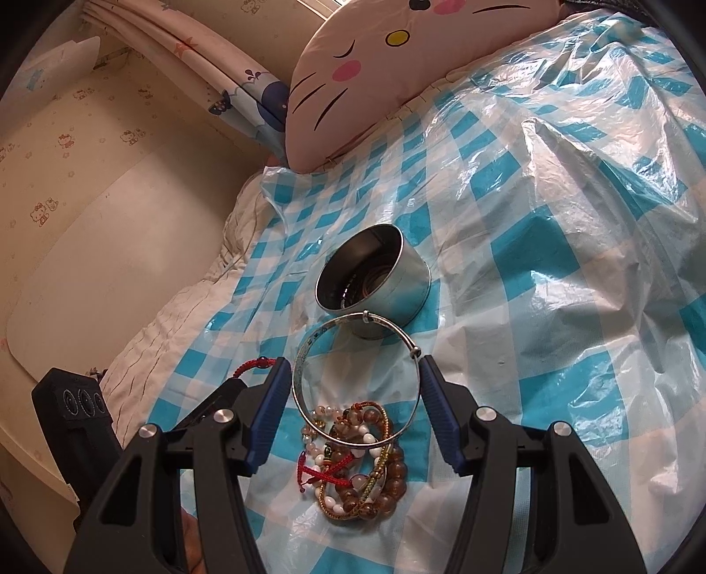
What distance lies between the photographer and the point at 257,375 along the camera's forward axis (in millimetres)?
349

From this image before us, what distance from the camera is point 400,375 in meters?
0.184

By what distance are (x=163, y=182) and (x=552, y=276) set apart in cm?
119.4

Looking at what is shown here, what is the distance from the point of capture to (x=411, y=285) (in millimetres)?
214

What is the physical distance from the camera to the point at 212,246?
911 mm

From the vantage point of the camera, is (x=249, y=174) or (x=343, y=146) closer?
(x=343, y=146)

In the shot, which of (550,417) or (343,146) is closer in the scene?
(550,417)

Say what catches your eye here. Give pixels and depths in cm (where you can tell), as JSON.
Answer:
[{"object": "plastic sheet", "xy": [573, 220], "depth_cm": 12.9}, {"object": "silver bangle", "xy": [305, 353]}]

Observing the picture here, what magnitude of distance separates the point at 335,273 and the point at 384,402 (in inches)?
5.72

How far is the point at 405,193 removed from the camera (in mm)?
353

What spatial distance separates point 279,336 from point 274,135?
816mm

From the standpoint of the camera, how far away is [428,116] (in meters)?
0.515

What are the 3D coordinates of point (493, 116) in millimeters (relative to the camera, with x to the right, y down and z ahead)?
(197, -256, 286)

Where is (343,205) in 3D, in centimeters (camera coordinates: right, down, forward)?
(-2.4, -19.7, 56.1)

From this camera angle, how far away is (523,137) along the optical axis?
193 mm

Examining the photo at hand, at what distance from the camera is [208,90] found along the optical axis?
70.1 centimetres

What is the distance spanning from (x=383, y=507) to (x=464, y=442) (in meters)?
0.089

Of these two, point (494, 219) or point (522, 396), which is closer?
point (522, 396)
